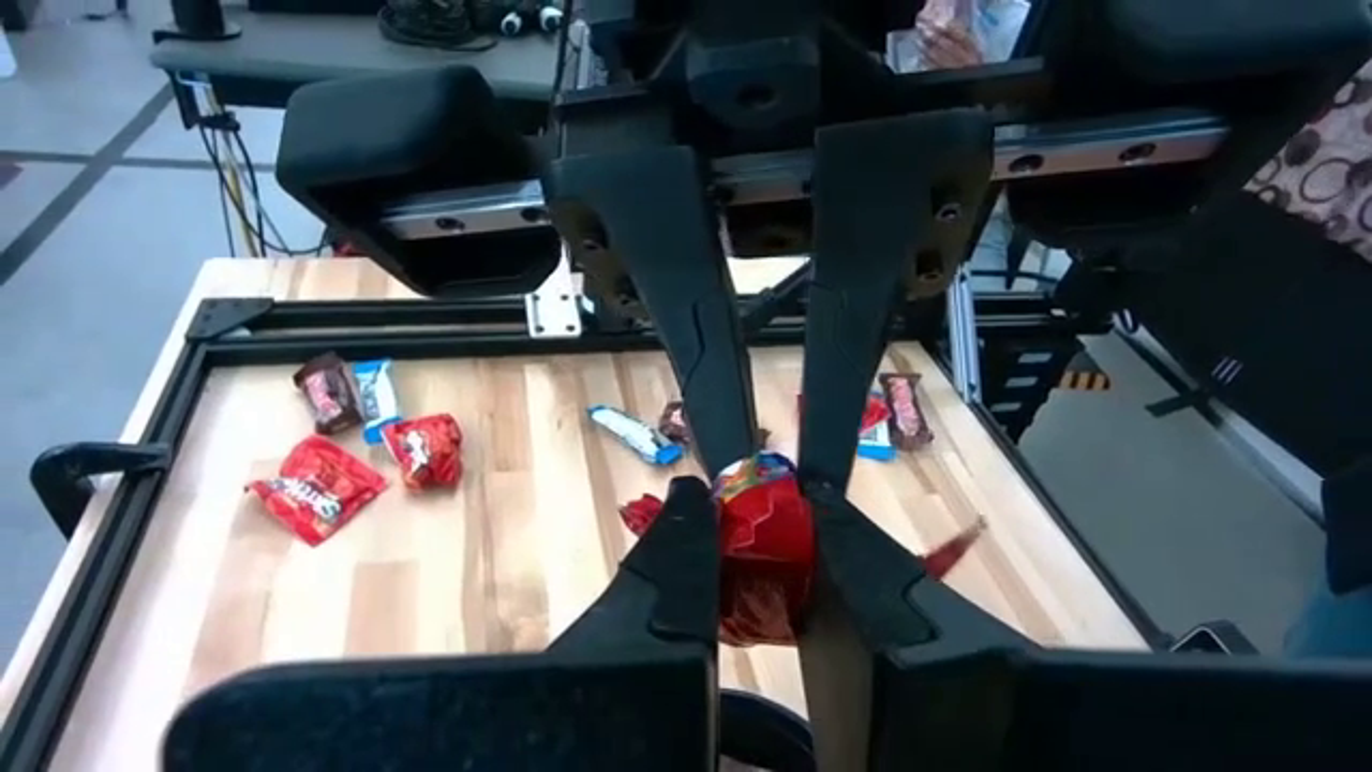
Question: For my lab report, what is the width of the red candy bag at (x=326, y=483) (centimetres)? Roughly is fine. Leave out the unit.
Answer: 7

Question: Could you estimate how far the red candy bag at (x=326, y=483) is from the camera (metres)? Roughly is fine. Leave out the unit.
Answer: 0.53

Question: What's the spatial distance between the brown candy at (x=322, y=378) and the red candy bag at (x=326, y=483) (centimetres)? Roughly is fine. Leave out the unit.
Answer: 12

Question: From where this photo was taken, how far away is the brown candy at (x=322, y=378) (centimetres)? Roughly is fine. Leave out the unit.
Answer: 60

